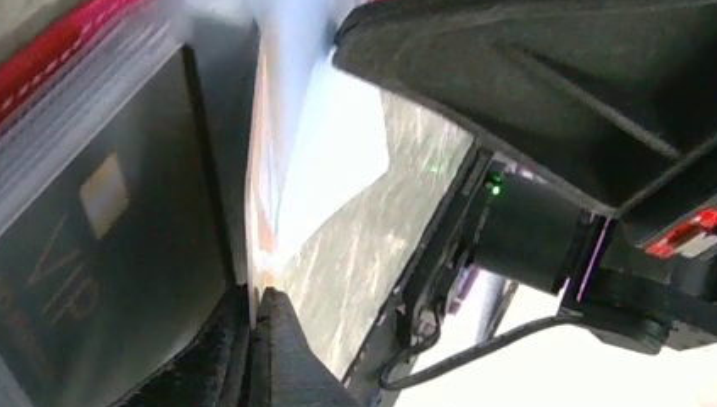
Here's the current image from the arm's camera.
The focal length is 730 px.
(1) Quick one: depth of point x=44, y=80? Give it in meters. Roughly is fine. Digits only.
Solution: 0.10
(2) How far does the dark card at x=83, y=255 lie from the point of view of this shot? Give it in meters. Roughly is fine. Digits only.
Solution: 0.10
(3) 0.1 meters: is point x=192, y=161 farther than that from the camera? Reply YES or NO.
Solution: YES
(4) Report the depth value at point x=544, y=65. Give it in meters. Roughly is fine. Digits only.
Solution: 0.17
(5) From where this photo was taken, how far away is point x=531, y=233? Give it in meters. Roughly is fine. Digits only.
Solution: 0.43
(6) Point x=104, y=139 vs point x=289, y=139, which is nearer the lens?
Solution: point x=104, y=139
